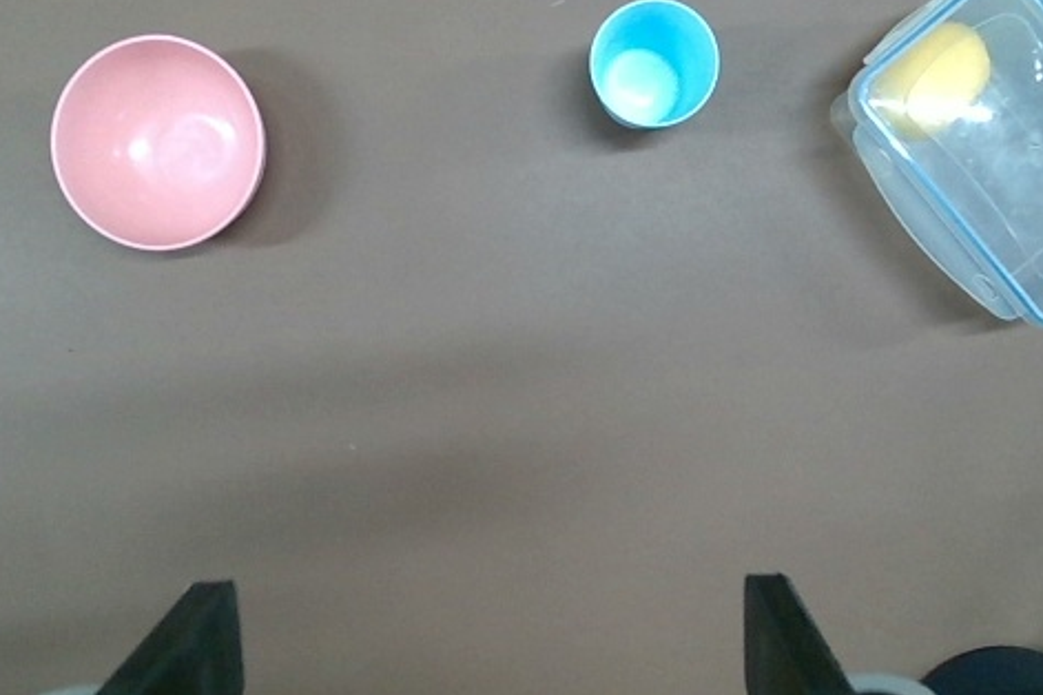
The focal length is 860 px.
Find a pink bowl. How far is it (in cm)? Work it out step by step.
Pixel: (156, 133)
Endpoints: (80, 67), (231, 217)
Apparent size = √((231 - 80)² + (217 - 67)²) = 213 px
Real size ≈ 13.0 cm
Distance = focal length × real size / apparent size = 860 × 13.0 / 213 = 52.5 cm
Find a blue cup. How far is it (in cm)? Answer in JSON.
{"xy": [652, 52], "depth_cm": 58.0}
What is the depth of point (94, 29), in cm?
58.8
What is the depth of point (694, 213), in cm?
59.1
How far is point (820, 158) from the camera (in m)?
0.589
